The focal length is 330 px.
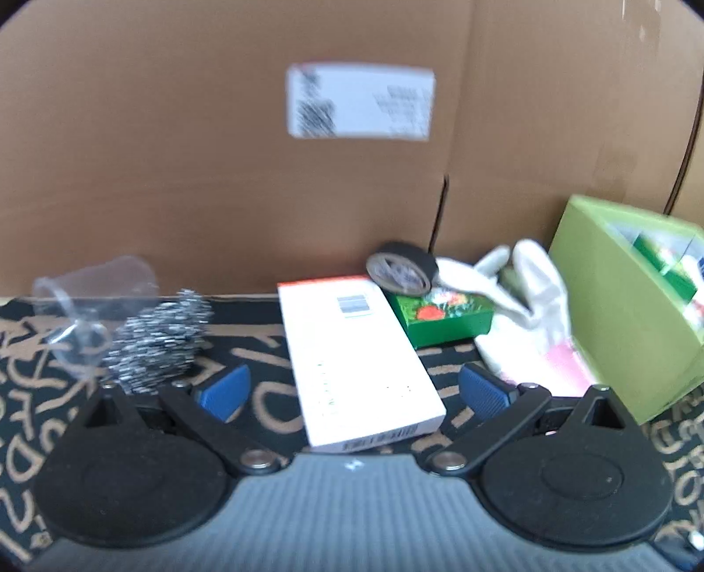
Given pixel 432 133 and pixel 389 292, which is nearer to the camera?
pixel 432 133

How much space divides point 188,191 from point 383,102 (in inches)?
4.85

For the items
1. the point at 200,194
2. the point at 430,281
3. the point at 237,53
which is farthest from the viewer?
the point at 430,281

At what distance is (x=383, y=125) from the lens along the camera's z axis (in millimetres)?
168

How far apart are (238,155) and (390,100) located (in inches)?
3.55

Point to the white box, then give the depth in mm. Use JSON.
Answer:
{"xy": [352, 352], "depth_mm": 170}

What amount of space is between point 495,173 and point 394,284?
0.340 feet

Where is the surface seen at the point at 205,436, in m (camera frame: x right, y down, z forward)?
(-0.035, 0.036, 0.066)

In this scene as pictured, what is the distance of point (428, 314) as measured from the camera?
196 millimetres

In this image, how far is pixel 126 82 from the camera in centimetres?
12.1

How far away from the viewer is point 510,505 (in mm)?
43

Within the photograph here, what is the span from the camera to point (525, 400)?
0.274ft

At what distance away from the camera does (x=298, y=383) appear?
0.499 feet

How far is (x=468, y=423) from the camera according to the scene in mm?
159

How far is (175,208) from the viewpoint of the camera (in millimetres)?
175

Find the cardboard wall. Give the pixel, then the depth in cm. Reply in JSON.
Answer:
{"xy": [176, 153], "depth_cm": 15.6}

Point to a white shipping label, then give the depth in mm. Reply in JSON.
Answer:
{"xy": [360, 101], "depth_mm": 158}

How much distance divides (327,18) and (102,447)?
0.627 ft

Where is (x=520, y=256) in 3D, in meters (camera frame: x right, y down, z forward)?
(0.110, -0.019, 0.195)

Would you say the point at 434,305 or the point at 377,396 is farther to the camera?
the point at 434,305
